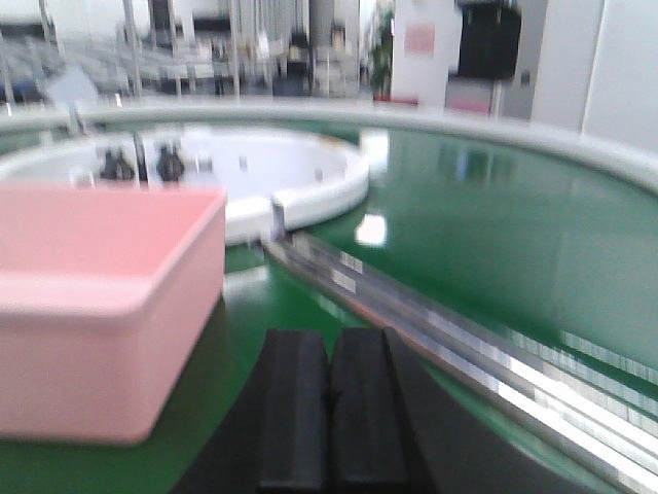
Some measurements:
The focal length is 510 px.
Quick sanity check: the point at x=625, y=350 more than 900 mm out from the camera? No.
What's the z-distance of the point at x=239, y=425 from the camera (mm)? 86 mm.
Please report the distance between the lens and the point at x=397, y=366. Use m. 0.099 m.
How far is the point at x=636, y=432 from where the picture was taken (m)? 0.343 m.
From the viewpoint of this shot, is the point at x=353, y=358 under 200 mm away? Yes.
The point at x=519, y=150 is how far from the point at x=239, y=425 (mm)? 1355 mm.
